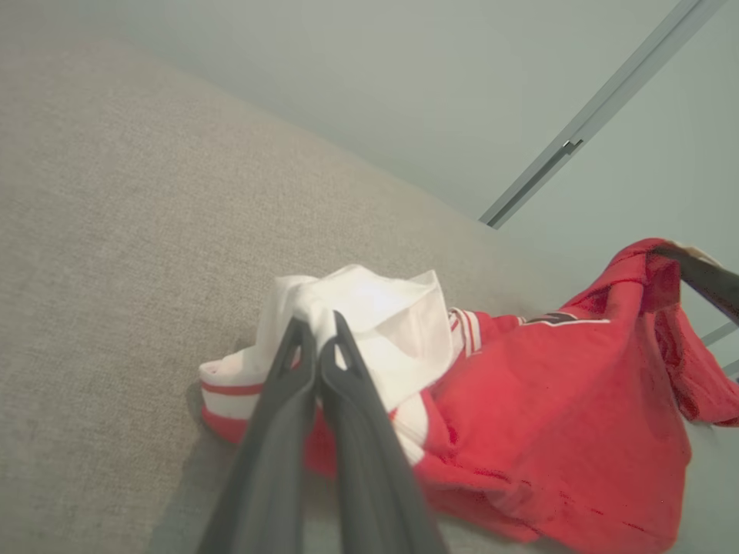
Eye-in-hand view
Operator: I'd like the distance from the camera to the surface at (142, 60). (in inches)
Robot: Around 12.4 in
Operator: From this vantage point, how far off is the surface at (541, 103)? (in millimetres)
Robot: Around 750 mm
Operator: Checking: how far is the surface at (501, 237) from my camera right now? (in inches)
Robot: Around 20.2 in
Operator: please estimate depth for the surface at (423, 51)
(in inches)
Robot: Around 26.2 in
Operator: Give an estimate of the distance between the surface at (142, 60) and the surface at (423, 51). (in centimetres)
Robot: Around 49.2 cm
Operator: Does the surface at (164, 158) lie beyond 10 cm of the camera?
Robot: Yes
